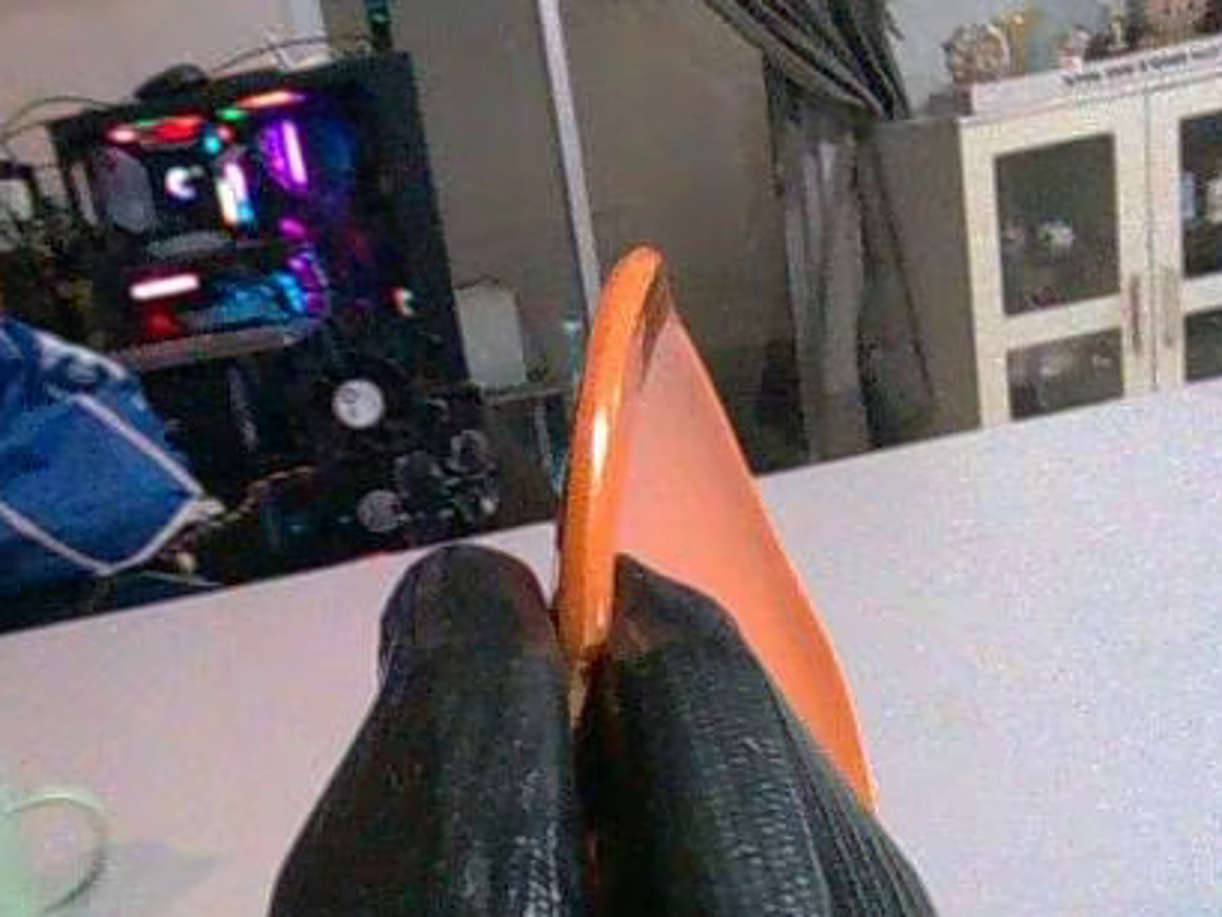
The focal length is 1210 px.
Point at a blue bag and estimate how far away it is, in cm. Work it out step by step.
Pixel: (10, 470)
Edges: (22, 323), (29, 589)
Apparent size = sqrt((29 - 22)^2 + (589 - 323)^2) = 266 px
Physical size: about 22.4 cm
Depth = focal length * physical size / apparent size = 1210 * 22.4 / 266 = 101.9 cm
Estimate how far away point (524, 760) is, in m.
0.07
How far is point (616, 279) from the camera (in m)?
0.13
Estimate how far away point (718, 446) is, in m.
0.19
